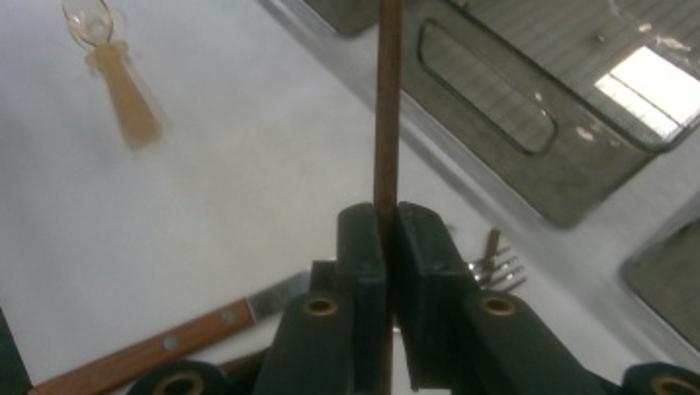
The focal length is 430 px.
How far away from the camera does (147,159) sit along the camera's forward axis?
0.242 m

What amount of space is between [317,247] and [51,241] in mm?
139

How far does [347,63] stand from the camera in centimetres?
27.5

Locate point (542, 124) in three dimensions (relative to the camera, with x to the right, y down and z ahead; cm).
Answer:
(8.4, -3.2, 18.6)

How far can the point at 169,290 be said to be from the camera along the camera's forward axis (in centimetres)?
20.7

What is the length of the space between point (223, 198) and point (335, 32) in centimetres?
13.8

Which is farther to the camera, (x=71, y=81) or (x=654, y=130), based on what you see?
(x=71, y=81)

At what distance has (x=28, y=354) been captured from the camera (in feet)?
0.632

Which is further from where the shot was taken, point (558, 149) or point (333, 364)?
point (558, 149)

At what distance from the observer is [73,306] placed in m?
0.203

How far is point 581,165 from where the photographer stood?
0.591 feet

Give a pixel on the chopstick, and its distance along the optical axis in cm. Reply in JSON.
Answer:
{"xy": [388, 120], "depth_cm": 8.6}

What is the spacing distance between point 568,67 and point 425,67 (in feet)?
0.348

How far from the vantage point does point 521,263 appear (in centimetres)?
21.3

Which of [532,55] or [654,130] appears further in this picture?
[532,55]

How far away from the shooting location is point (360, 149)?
9.62 inches

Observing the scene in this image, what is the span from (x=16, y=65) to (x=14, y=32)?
31mm

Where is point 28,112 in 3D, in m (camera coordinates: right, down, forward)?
(-0.196, -0.052, 0.257)
